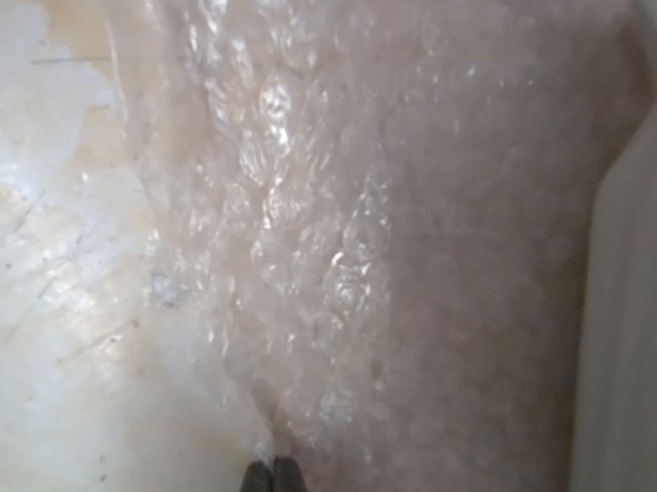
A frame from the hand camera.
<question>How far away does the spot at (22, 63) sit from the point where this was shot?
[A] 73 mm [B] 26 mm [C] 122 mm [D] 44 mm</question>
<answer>A</answer>
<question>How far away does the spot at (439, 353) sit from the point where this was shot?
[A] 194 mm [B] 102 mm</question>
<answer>B</answer>
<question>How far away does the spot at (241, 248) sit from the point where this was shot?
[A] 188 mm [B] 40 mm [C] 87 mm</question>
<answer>C</answer>
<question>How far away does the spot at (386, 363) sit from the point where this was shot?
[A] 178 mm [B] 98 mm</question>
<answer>B</answer>
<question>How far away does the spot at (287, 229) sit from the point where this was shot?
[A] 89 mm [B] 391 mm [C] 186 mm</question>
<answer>A</answer>
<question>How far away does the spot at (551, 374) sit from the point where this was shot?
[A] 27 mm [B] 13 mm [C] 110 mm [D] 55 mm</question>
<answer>C</answer>
